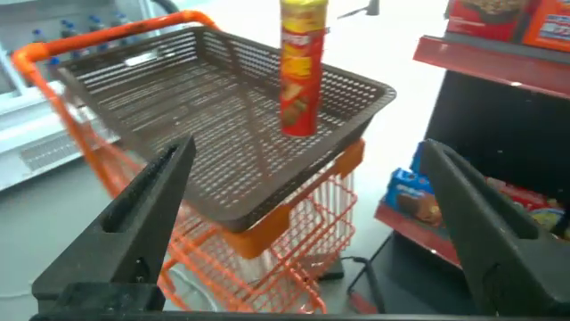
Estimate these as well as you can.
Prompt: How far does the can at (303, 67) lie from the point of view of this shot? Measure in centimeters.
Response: Roughly 39.8 cm from the viewpoint.

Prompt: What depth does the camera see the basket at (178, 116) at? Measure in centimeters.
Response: Depth: 54.9 cm.

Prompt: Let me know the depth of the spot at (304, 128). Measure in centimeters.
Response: I'd say 46.6 cm.

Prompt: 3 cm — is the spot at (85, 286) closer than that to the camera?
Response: Nope

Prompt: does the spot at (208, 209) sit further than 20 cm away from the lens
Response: Yep

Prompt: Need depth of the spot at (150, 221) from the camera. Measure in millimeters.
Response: I'd estimate 87 mm.

